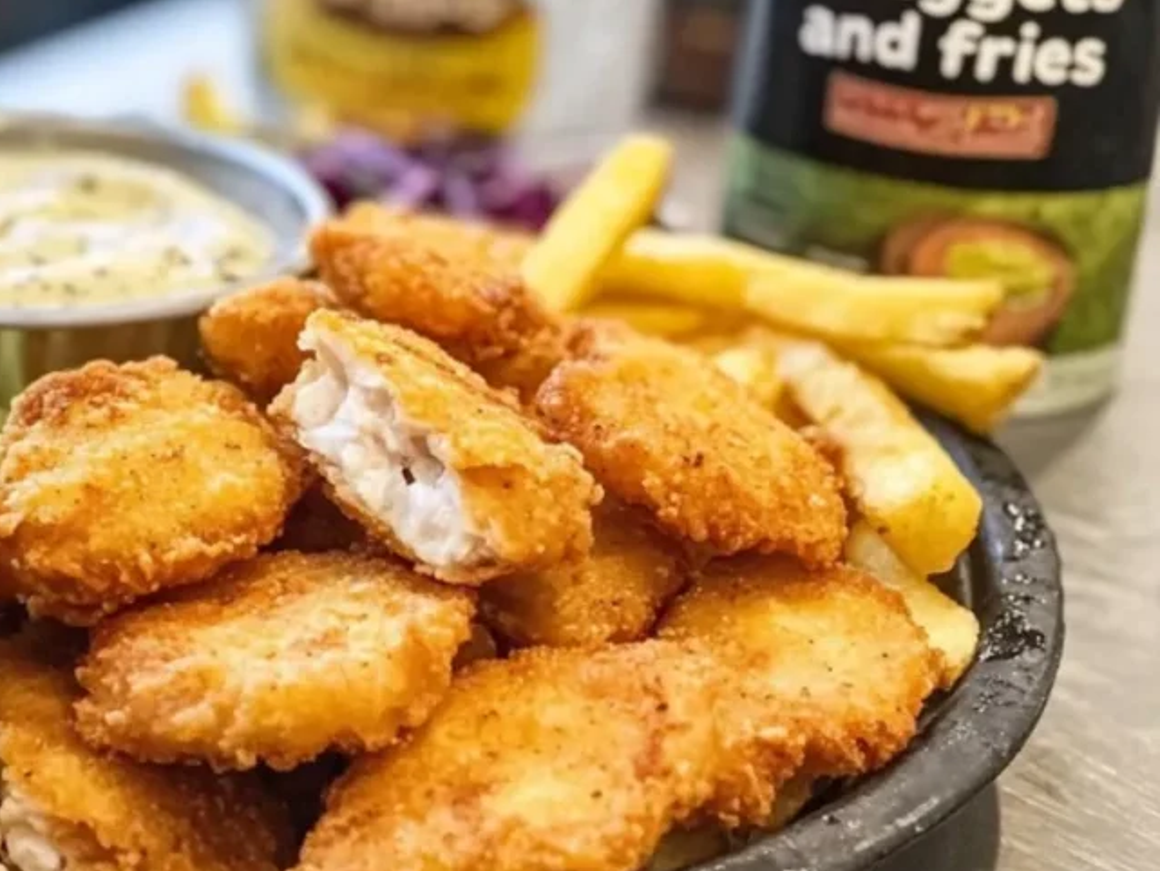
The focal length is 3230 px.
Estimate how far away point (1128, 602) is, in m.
0.424
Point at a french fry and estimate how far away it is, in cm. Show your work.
Location: (798, 290)
Opposite edges: (603, 267), (985, 319)
Span in pixels = √((985 - 603)² + (319 - 267)²) = 386 px
Actual span ≈ 5.0 cm
Distance = focal length · actual span / span in pixels = 3230 · 5.0 / 386 = 41.8 cm
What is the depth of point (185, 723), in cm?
32.3
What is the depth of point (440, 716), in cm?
33.1
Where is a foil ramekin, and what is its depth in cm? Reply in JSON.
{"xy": [6, 337], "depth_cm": 40.5}
